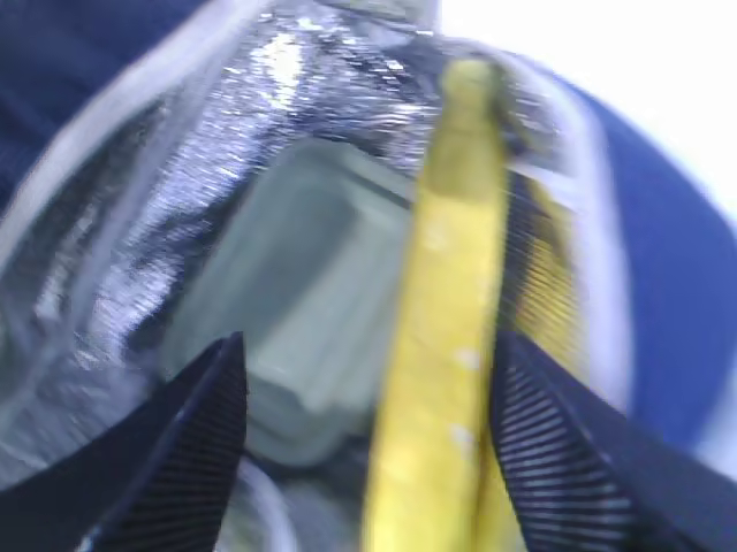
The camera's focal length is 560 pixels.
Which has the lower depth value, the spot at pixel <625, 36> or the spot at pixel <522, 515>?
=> The spot at pixel <522, 515> sits closer.
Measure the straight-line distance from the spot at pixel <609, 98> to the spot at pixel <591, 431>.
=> It comes to 0.276 metres.
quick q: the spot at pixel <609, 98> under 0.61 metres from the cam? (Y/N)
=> Y.
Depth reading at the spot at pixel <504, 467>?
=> That's 0.110 metres.
